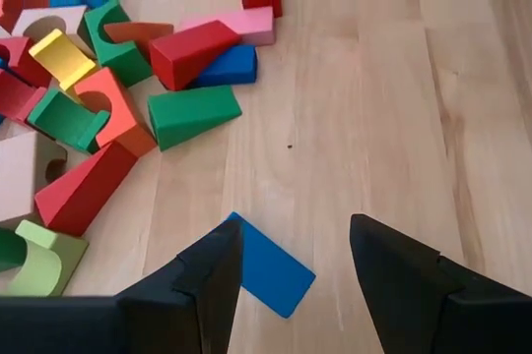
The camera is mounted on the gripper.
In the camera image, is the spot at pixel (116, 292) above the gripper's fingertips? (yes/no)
No.
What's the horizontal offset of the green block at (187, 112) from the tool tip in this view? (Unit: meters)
Roughly 0.064 meters left for the green block at (187, 112).
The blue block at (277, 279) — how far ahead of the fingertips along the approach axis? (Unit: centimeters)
Looks like 5.1 centimeters.
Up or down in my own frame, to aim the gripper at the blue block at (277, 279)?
In the tool frame, the vertical direction toward the blue block at (277, 279) is down.
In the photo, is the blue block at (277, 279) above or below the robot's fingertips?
The blue block at (277, 279) appears below the robot's fingertips in the photo.
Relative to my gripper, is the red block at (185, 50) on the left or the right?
My answer: left.
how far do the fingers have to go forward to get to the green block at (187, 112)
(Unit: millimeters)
That'd be 123 millimeters.
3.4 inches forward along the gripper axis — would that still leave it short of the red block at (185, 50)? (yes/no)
yes
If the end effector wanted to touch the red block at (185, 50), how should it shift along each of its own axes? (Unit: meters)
In the gripper frame, the offset from the fingertips to the red block at (185, 50) is 0.065 meters left, 0.065 meters up and 0.136 meters forward.
